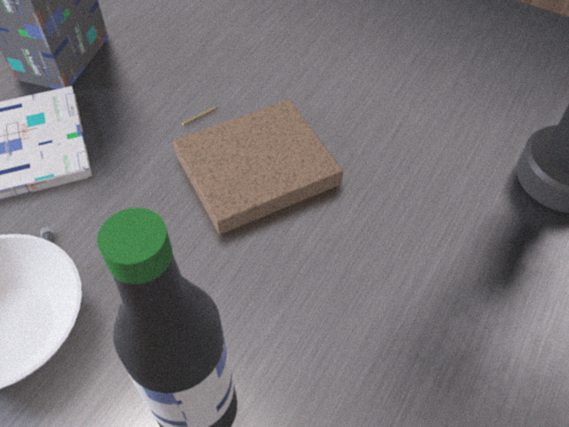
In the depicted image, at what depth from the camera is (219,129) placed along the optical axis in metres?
0.591

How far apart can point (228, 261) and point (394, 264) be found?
0.478 feet

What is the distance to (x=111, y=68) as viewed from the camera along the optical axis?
676 millimetres

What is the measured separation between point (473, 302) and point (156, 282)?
31.8cm

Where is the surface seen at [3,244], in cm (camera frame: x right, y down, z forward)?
(-23.2, 2.5, 49.7)

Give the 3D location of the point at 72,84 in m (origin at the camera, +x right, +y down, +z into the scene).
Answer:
(-0.233, -0.142, 0.660)

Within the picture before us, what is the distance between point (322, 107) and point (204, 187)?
0.563ft

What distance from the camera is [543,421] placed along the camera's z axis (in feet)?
1.443

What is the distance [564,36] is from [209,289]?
528 millimetres

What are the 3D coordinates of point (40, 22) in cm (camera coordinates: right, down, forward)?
(-23.7, -18.5, 58.3)

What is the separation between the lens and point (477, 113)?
0.632 m

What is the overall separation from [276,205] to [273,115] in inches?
4.20

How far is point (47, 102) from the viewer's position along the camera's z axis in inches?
24.66

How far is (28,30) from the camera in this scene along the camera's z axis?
0.595 metres

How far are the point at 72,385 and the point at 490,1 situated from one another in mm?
653

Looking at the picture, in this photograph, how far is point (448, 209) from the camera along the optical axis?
556mm

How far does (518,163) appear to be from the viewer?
0.575 meters

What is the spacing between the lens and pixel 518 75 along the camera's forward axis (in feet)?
2.190
